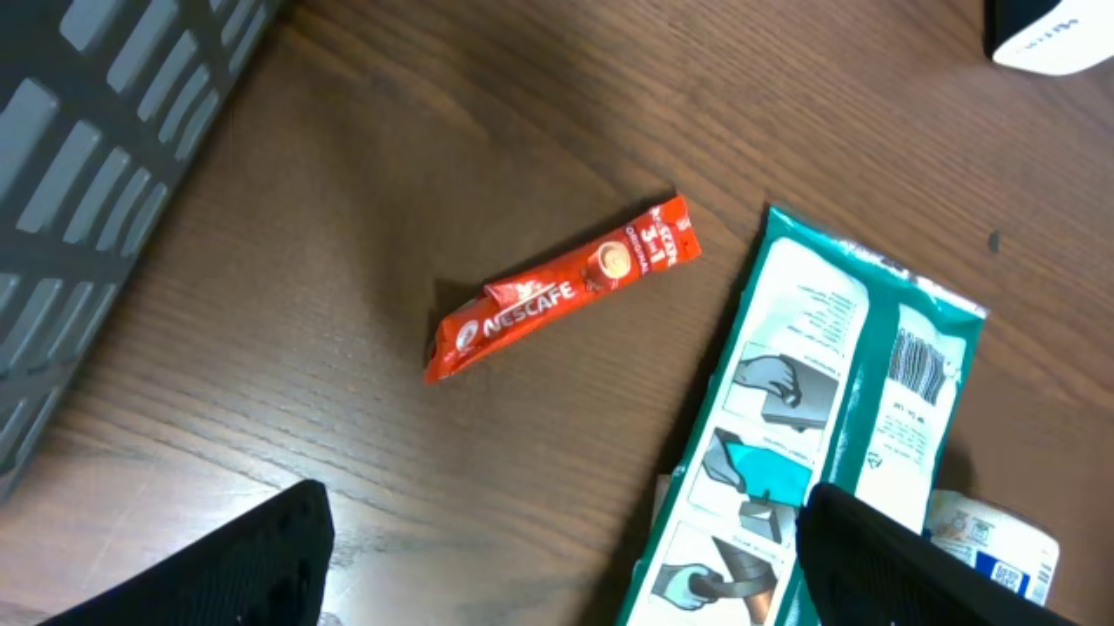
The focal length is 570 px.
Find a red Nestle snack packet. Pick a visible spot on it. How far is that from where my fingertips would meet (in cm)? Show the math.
Where the fingertips would meet: at (554, 514), depth ≈ 9.5 cm
Red Nestle snack packet: at (524, 301), depth ≈ 26.2 cm
Ahead = object depth - fingertip depth = 26.2 - 9.5 = 16.7 cm
Right of the fingertips ≈ -1.6 cm
Down from the fingertips ≈ -4.0 cm
Distance = √(ahead² + right² + down²) = √(16.7² + (-1.6)² + (-4.0)²) = 17.2 cm
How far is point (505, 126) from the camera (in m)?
0.278
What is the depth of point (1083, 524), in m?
0.391
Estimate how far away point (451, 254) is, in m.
0.267
